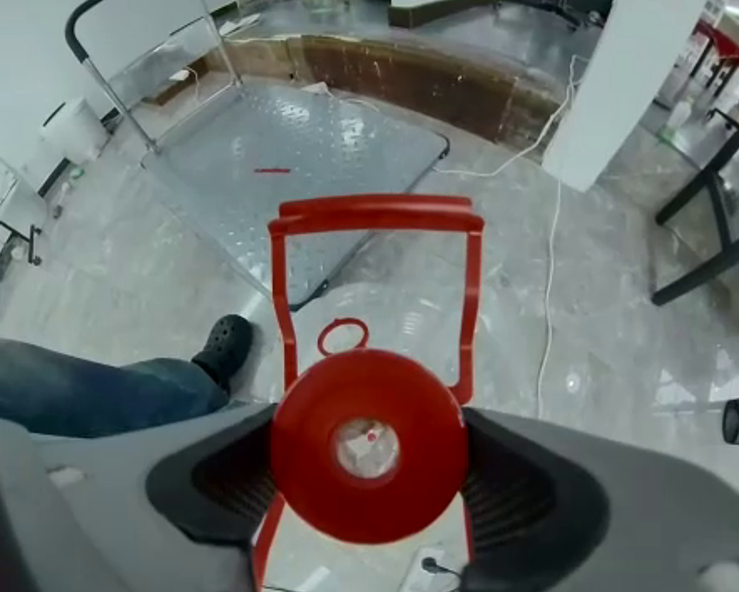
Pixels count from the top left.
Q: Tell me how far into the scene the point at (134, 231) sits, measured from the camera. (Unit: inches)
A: 34.7 inches
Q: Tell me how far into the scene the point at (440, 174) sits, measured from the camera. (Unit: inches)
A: 32.6 inches
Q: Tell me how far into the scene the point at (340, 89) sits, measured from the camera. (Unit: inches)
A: 42.6 inches
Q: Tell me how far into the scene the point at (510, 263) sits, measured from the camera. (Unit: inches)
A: 27.3 inches
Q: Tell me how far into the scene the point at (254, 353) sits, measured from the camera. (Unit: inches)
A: 26.2 inches
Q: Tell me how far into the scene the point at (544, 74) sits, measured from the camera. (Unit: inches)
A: 24.5 inches
